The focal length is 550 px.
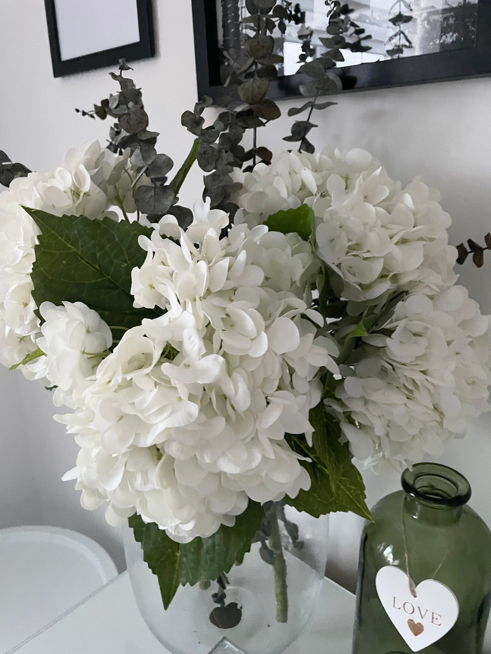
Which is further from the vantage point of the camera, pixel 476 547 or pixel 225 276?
pixel 476 547

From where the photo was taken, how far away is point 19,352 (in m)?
0.48

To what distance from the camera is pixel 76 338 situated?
36cm

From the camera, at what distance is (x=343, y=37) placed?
20.9 inches

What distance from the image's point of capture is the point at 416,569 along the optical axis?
0.49 metres

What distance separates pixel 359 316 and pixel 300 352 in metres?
0.11

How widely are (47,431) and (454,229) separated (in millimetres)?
1060

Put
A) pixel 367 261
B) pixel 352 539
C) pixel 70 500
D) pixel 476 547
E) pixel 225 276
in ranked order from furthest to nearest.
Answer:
pixel 70 500 → pixel 352 539 → pixel 476 547 → pixel 367 261 → pixel 225 276

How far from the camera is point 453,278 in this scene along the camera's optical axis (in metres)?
0.46

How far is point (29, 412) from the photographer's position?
1.33 meters

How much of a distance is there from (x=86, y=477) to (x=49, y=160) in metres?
0.81

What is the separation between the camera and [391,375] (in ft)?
1.36

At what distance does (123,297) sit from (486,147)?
0.36 metres

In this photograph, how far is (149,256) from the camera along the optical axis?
35cm

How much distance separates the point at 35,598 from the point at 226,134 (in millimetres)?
985

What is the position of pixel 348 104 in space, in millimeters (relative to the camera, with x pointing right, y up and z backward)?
(112, 242, -596)

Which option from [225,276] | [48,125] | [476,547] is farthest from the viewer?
[48,125]

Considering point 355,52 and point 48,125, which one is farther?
point 48,125

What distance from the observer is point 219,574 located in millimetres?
420

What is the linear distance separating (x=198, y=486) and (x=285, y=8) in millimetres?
499

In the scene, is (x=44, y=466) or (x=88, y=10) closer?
(x=88, y=10)

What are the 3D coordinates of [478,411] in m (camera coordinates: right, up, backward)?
(0.20, -0.07, -0.46)

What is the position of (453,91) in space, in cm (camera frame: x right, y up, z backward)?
(20, 22, -52)
